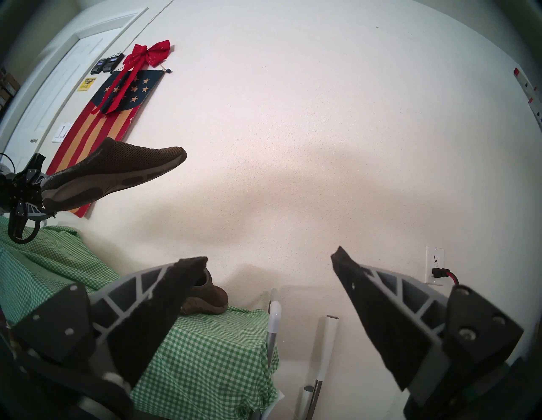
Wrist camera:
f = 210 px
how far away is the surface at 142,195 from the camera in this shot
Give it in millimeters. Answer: about 653 mm
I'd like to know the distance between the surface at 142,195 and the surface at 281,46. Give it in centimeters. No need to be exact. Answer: about 86 cm
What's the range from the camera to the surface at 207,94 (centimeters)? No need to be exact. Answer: about 78 cm
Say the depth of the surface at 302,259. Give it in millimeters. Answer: about 570 mm
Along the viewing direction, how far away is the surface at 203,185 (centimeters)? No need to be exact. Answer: about 65 cm
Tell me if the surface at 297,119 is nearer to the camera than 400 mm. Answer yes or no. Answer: no
